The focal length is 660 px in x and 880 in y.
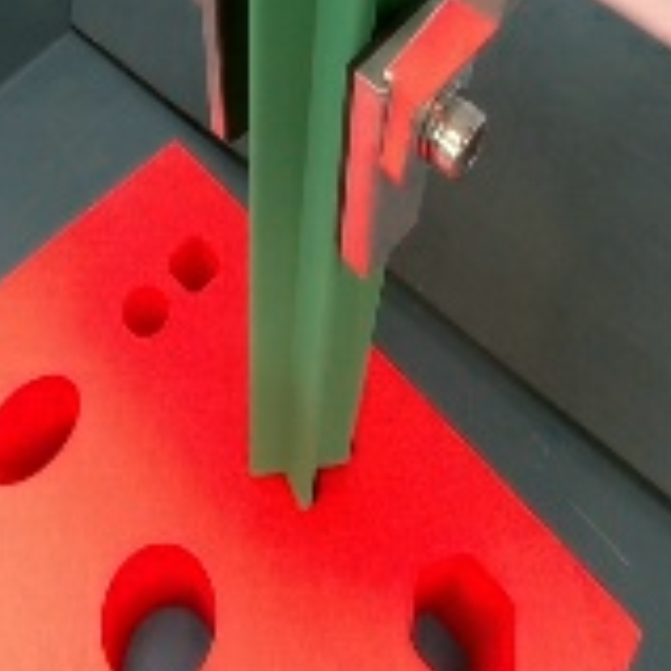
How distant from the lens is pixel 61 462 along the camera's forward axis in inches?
8.63

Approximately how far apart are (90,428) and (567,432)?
209 mm

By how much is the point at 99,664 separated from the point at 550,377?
21.1cm

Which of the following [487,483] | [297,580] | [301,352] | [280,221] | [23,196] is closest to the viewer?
[280,221]

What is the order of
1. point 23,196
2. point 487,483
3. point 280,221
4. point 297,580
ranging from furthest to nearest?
1. point 23,196
2. point 487,483
3. point 297,580
4. point 280,221

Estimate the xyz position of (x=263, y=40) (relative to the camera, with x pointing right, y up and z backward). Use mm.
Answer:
(-15, 45, -131)

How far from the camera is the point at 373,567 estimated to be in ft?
0.722

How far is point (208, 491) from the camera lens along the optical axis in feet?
0.731

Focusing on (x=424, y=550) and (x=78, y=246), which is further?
(x=78, y=246)

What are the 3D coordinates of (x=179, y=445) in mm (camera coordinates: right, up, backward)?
(-55, -29, -228)

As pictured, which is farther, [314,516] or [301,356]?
[314,516]

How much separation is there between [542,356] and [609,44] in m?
0.105

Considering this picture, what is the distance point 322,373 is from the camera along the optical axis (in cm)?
18.2

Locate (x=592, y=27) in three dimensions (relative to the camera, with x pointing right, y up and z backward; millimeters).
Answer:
(111, 100, -288)

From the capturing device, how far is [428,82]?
4.39 inches

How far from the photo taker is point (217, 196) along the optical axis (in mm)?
279

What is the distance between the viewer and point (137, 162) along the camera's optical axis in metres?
0.346

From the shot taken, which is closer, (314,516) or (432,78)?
(432,78)

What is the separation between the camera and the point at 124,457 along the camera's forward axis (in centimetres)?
22.3

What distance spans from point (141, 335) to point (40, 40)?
0.194 m

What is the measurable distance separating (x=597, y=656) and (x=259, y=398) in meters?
0.124

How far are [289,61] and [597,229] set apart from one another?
7.98 inches

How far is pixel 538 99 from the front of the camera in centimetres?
29.8
